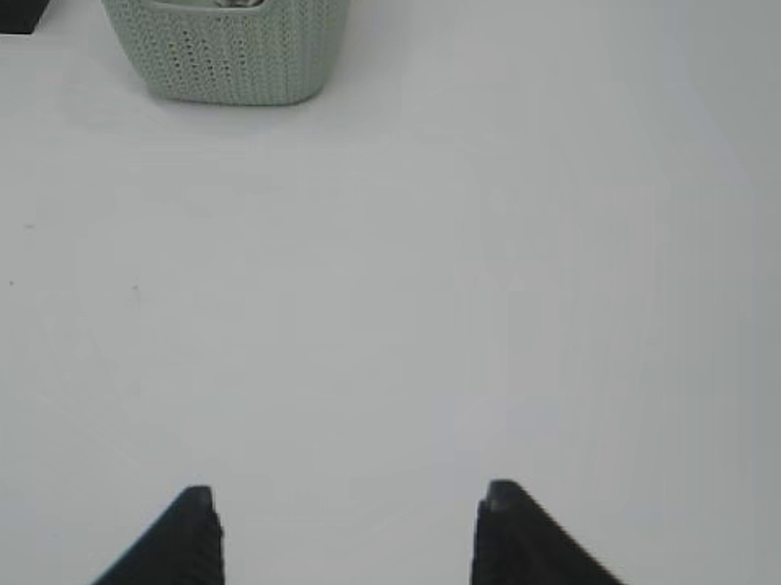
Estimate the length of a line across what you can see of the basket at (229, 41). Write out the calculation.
Actual size ≈ 13.7 cm
Edges: (120, 41), (342, 41)
Size in pixels = 342 − 120 = 222 px
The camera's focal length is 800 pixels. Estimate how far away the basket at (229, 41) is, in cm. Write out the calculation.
Depth = focal length × actual size / size in pixels = 800 × 13.7 / 222 = 49.4 cm
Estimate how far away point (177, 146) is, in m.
0.504
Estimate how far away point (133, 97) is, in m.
0.533
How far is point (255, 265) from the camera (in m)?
0.444
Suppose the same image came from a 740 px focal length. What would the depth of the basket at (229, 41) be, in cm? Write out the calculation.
Depth = focal length × actual size / size in pixels = 740 × 13.7 / 222 = 45.7 cm
